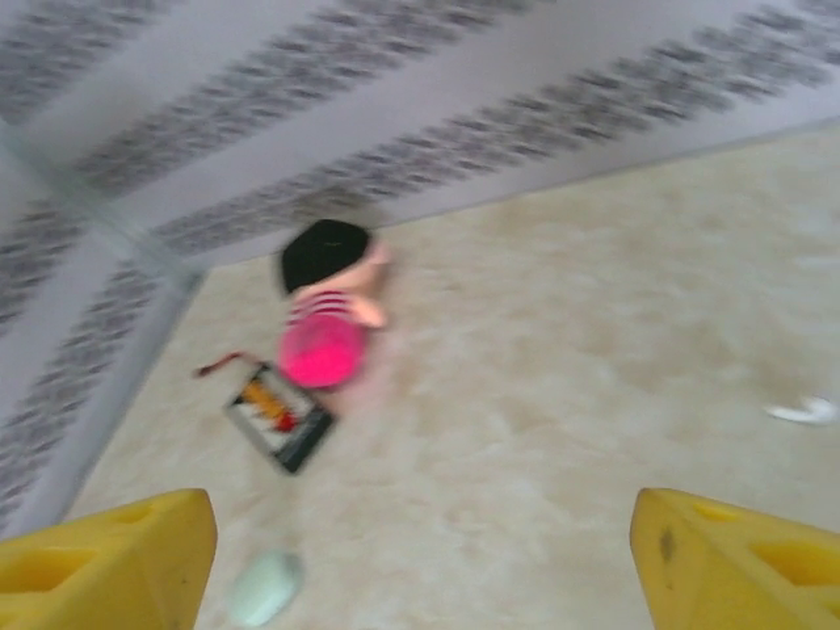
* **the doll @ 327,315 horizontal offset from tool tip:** Left by 8.7 centimetres
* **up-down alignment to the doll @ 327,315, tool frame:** Down by 13.6 centimetres
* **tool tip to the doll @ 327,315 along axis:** 37.5 centimetres
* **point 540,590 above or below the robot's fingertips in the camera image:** Below
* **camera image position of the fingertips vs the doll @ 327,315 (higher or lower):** Lower
